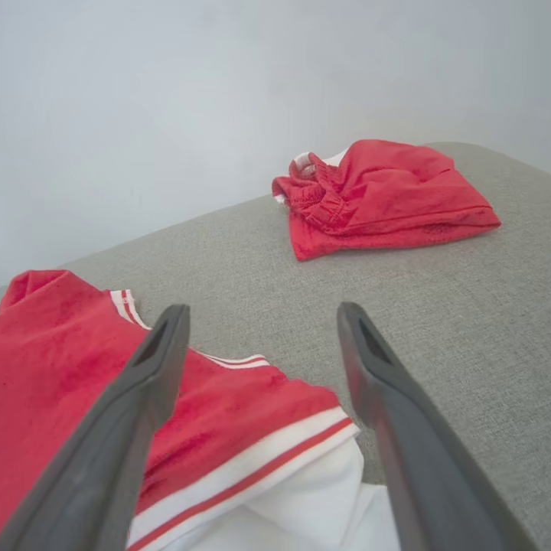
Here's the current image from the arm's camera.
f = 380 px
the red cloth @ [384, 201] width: 14.0 cm
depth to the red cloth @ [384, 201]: 27.8 cm
